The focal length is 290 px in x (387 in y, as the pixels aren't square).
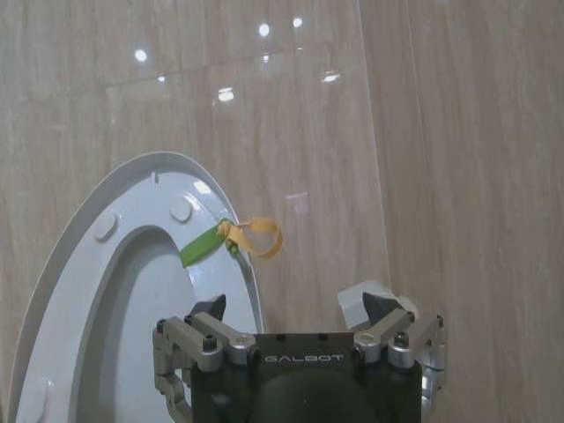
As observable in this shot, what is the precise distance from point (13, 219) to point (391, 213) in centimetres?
97.8

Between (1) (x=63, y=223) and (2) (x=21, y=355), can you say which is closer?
(2) (x=21, y=355)

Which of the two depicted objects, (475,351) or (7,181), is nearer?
(475,351)

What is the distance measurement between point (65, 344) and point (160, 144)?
1.389 feet

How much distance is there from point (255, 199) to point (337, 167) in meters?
0.216

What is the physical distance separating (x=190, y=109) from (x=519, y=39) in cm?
66.6

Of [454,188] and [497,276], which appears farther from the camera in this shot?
[454,188]

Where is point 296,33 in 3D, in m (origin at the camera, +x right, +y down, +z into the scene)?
(0.028, -0.352, 0.744)

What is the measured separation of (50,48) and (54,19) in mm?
59

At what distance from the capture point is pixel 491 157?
0.368m

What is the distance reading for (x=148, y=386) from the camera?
464mm

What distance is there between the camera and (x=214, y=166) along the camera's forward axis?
2.415ft

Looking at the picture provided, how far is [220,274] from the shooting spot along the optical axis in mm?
411

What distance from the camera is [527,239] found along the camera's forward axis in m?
0.323

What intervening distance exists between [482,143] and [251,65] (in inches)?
21.67

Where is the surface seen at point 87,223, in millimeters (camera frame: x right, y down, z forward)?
(-347, 12, 496)

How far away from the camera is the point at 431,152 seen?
0.513 m

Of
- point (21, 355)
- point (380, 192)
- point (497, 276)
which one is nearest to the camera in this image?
point (497, 276)

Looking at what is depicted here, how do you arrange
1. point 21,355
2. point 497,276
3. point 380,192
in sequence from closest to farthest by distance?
point 497,276 → point 21,355 → point 380,192

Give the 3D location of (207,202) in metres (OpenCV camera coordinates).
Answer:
(-0.126, -0.015, 0.461)

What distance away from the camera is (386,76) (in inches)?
26.70

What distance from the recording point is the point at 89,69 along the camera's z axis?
75.8 centimetres

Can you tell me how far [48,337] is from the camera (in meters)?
0.441
